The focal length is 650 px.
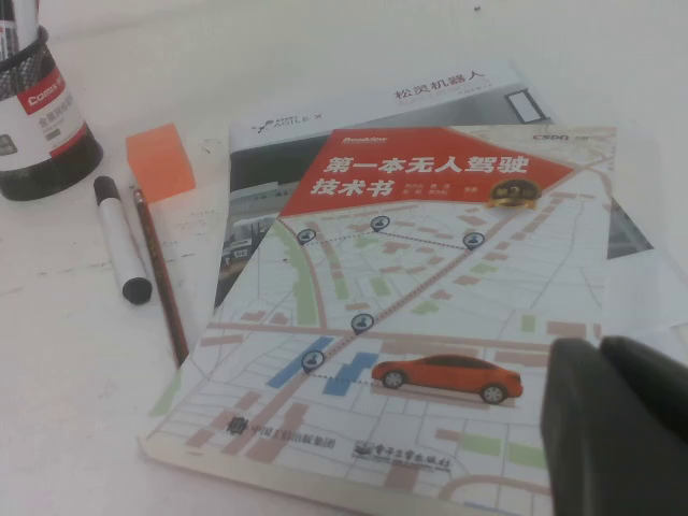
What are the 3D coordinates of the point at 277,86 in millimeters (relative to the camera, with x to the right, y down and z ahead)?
(-50, -155, 562)

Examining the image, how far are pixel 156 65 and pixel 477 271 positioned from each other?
1.557 ft

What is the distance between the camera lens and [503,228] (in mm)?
344

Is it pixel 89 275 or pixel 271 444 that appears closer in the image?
pixel 271 444

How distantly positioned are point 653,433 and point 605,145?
34.1 centimetres

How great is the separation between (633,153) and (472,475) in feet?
0.76

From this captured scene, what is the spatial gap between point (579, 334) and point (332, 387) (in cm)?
10.9

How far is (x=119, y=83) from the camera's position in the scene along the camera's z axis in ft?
2.12

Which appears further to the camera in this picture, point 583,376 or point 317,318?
point 317,318

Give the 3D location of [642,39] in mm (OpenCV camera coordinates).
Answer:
(226, -167, 482)

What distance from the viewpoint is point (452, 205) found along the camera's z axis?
0.37 metres

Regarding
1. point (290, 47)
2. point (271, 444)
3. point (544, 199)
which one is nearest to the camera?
point (271, 444)

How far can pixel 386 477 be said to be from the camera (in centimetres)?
24.8

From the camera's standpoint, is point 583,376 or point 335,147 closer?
point 583,376

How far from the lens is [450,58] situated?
529mm

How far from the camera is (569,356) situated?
108 millimetres

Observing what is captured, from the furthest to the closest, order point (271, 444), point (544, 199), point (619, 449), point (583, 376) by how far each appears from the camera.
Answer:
1. point (544, 199)
2. point (271, 444)
3. point (583, 376)
4. point (619, 449)

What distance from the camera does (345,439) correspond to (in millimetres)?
265

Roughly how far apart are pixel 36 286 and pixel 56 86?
0.16m

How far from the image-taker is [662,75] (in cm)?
43.7

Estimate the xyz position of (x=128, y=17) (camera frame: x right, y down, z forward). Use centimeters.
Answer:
(-24.7, -29.7, 78.4)

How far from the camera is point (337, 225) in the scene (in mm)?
367

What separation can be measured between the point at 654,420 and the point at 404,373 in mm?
201
